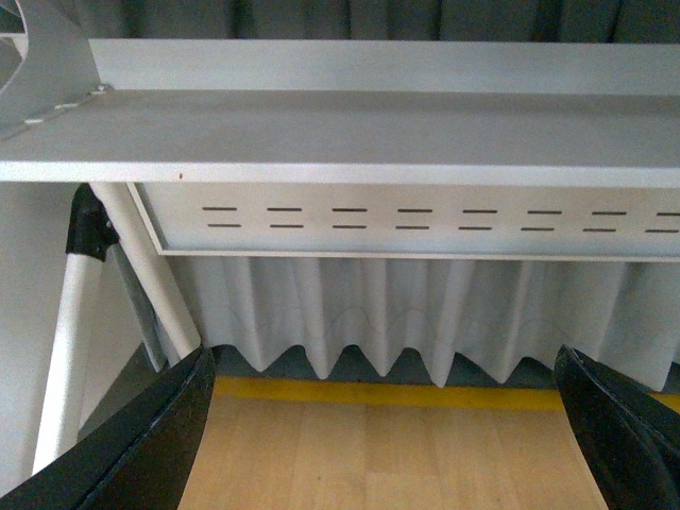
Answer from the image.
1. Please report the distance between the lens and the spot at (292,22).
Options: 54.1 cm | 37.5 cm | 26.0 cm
54.1 cm
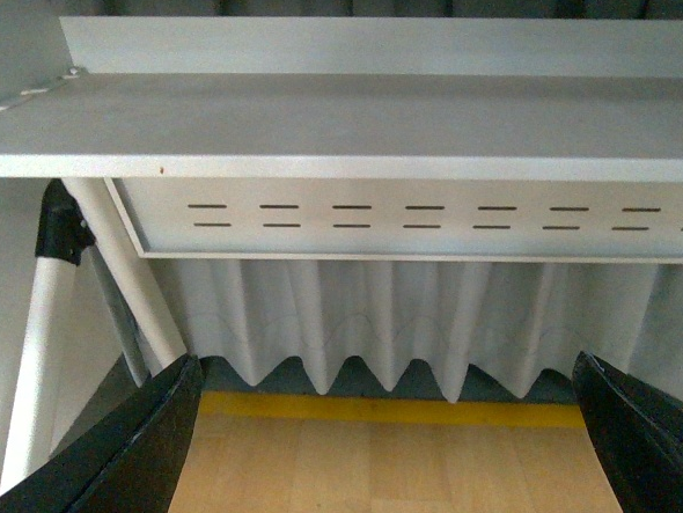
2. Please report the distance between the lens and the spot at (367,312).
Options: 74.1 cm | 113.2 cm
74.1 cm
